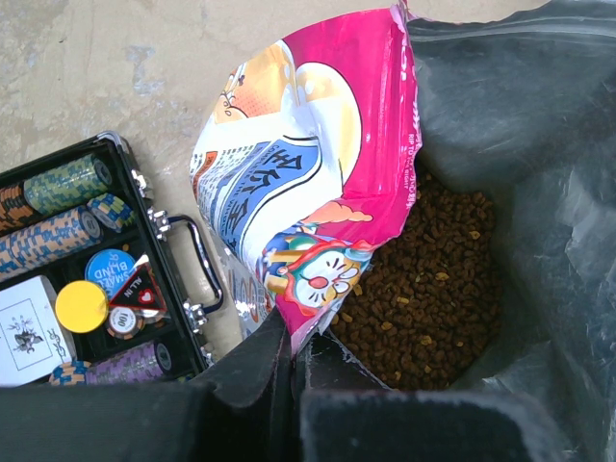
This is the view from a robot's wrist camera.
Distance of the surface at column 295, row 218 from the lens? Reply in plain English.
0.129 metres or so.
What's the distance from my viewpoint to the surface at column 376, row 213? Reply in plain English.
The camera is 0.126 metres from the surface at column 376, row 213.
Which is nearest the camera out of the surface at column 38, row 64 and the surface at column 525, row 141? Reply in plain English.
The surface at column 525, row 141 is in front.
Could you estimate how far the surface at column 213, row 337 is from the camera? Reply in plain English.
Its depth is about 0.425 metres.
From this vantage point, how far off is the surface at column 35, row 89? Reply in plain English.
Estimated at 0.446 metres.
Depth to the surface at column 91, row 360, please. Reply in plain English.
I'd estimate 0.402 metres.
